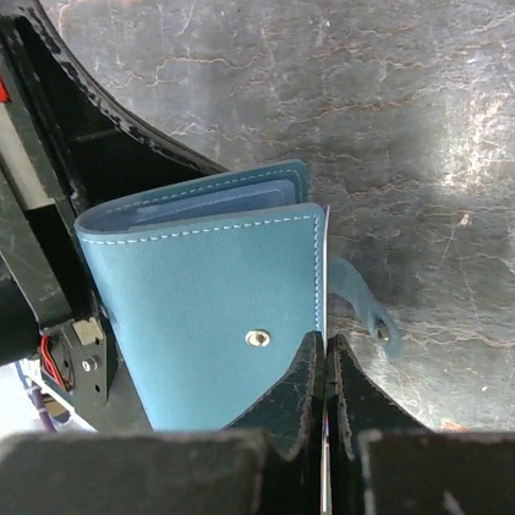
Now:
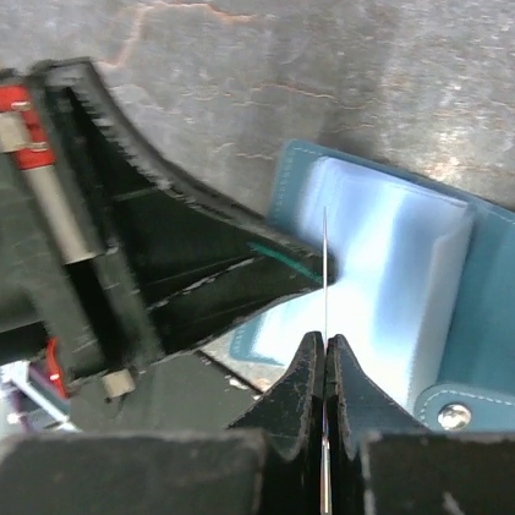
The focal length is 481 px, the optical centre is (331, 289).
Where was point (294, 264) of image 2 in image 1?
moved
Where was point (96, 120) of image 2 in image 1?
moved
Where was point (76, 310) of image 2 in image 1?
moved
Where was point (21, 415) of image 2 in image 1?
[41, 410]
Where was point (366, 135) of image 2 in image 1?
[257, 92]
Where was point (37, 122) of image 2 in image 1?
moved
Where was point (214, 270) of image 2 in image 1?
moved
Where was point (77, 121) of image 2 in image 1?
moved
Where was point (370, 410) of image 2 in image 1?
on the gripper
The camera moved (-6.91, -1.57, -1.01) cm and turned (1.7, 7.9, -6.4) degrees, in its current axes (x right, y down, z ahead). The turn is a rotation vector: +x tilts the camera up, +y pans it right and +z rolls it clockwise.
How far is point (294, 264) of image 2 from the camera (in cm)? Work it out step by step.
Match in image 1: it moved, so can't triangulate
Depth by eye: about 19.6 cm
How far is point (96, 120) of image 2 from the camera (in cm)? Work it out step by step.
Match in image 1: it moved, so can't triangulate
Depth by eye: about 13.4 cm
